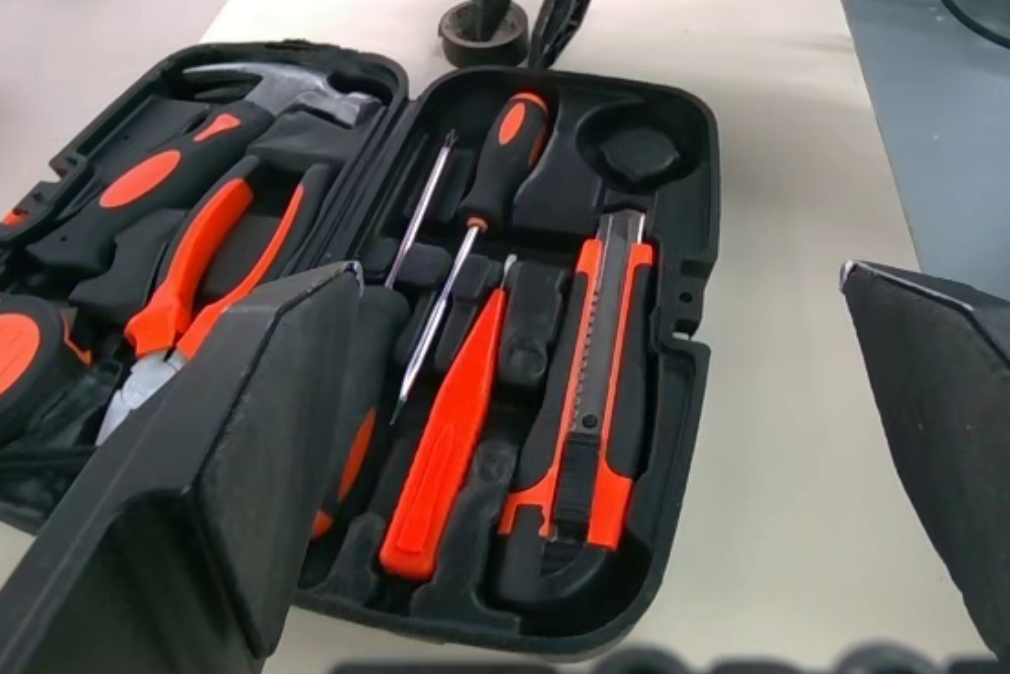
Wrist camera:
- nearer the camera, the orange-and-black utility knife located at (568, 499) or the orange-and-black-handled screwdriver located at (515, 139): orange-and-black utility knife
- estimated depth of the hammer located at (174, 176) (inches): 12.0
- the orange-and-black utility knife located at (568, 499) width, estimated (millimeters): 34
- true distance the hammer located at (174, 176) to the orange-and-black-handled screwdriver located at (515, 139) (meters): 0.148
